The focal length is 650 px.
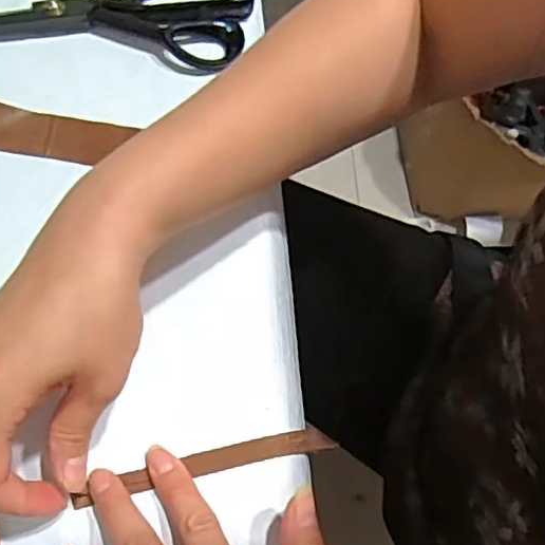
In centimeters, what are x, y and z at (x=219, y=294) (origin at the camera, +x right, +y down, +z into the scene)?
(-3.1, 1.3, 36.8)

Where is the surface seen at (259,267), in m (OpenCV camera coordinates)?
(-0.009, -0.002, 0.381)

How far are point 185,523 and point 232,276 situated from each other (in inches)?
5.55

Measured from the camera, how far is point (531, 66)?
0.347 meters

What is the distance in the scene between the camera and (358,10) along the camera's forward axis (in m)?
0.342

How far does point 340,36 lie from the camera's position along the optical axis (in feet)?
1.098

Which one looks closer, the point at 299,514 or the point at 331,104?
the point at 299,514

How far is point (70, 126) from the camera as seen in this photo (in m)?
0.407

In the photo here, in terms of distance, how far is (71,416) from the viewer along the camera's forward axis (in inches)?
11.23

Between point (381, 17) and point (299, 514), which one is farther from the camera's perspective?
point (381, 17)

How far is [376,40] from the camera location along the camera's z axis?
1.104ft

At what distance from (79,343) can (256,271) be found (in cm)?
13.9

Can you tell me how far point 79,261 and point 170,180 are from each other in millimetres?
54

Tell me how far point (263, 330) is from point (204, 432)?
6.9 cm

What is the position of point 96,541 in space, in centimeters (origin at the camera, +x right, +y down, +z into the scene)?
(-8.4, 12.8, 29.9)

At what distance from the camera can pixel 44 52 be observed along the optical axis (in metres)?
0.436

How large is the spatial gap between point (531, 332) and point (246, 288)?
15.1 centimetres

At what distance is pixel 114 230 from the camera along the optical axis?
0.271 metres

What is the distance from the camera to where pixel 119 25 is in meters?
0.442

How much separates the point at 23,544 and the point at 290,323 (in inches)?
7.08
